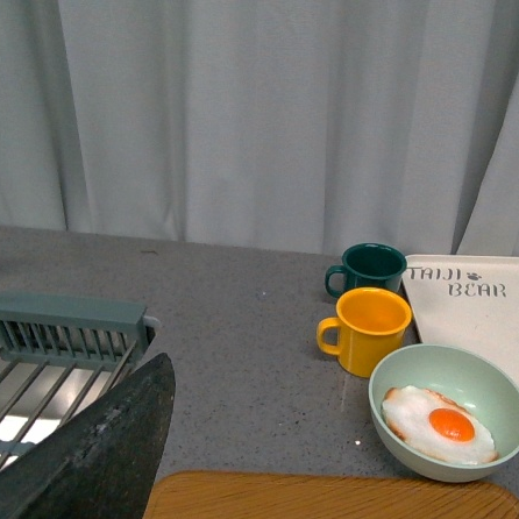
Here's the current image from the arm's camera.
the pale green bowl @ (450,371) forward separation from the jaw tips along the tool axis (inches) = 10
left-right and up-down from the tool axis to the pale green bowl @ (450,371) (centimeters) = 11 to the right, 23 down
